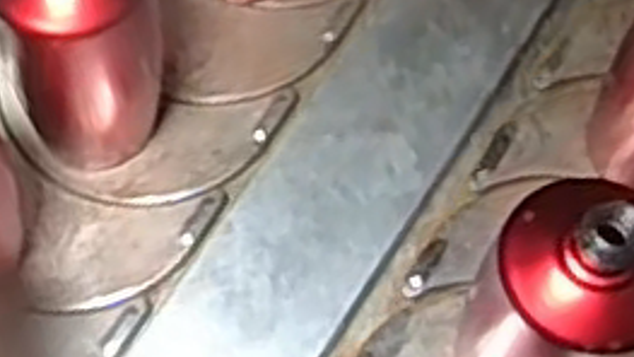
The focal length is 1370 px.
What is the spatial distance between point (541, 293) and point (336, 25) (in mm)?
284

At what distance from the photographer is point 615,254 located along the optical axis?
1.912ft

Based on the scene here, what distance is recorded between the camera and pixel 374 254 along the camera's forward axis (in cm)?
76.0

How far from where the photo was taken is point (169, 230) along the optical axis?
2.544ft

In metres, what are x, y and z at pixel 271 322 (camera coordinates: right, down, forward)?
(-0.025, 0.077, 0.741)

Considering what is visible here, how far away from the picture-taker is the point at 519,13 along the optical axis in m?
0.83

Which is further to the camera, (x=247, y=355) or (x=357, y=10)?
(x=357, y=10)

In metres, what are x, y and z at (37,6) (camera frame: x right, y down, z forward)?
(-0.132, -0.082, 0.642)

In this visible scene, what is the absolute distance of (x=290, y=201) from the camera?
76.1 cm

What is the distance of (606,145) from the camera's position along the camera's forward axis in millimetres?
795

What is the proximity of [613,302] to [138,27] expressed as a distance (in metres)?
0.28

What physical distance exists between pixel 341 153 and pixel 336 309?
0.09 meters

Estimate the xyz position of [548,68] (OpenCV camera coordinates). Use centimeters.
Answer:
(13.5, -6.5, 82.8)

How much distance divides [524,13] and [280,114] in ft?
0.52

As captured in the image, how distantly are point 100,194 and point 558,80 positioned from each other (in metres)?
0.28

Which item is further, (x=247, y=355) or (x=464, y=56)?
(x=464, y=56)

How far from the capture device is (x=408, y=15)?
818 millimetres

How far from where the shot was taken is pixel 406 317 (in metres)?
0.76

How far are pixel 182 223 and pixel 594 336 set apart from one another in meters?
0.27

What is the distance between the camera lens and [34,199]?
0.77m
